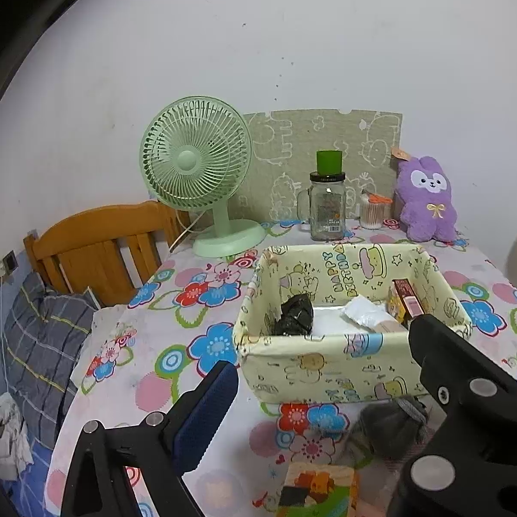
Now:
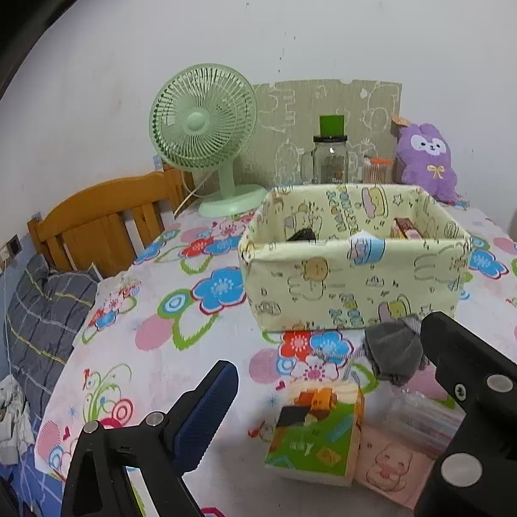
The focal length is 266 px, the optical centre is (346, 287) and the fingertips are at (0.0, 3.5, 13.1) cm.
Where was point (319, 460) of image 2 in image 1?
out of view
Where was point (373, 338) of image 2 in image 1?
[368, 422]
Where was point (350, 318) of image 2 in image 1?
[346, 395]
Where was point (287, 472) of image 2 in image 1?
out of view
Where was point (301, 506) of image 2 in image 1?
out of view
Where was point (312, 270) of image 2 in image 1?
[309, 362]
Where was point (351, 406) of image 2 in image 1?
[347, 488]
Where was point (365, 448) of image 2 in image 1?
out of view
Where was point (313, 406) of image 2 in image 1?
[312, 489]
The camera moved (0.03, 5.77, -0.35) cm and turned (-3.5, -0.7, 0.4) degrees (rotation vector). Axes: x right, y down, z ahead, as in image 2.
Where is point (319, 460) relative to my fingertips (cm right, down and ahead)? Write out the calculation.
Same point in image 1: out of view, so can't triangulate
Depth by eye: about 12.9 cm
Right of the camera: about -1.5 cm
Down from the camera: about 9.9 cm
Offset = (right, down, depth) - fingertips = (-1.5, 9.9, 12.9) - (0.0, 3.5, 13.1) = (-1.5, 6.4, -0.2) cm
Between the fingers? no
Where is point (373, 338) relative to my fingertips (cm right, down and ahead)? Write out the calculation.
Same point in image 1: (368, 422)
Lens distortion: too large to triangulate
Depth by eye: about 20.8 cm
Right of the camera = (x - centre x) * depth / focal length = (373 - 346) * 20.8 / 266 = 2.1 cm
Down from the camera = (y - centre y) * depth / focal length = (338 - 287) * 20.8 / 266 = 4.0 cm
Offset = (right, down, depth) - fingertips = (2.1, 4.0, 20.8) - (0.0, 3.5, 13.1) = (2.1, 0.5, 7.7) cm
Between the fingers? no
